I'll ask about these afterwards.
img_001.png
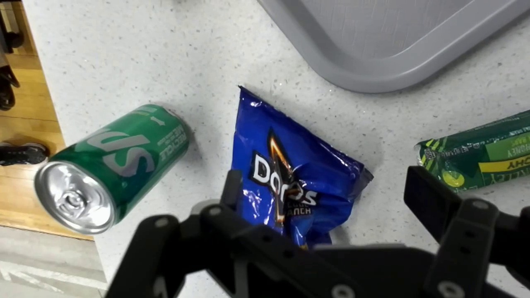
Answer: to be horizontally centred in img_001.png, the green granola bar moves left.
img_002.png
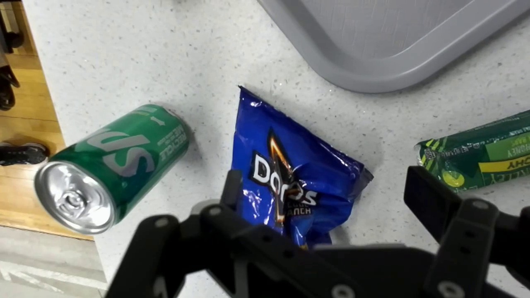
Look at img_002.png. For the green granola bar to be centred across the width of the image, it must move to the left.
